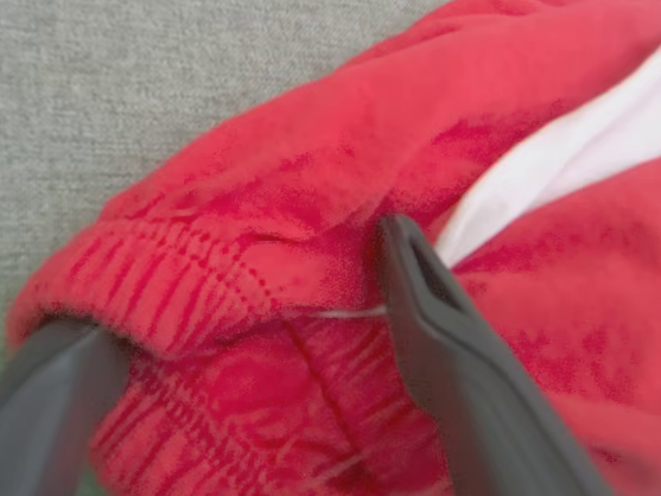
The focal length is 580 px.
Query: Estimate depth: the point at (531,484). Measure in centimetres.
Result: ~6.9 centimetres.
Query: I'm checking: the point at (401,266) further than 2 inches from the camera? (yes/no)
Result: Yes.
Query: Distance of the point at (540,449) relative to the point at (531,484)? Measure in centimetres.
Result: ~0.4 centimetres.
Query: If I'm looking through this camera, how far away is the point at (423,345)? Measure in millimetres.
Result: ~88 millimetres.
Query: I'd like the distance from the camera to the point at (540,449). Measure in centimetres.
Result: ~7.2 centimetres.
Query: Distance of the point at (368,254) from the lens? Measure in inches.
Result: ~4.5 inches.
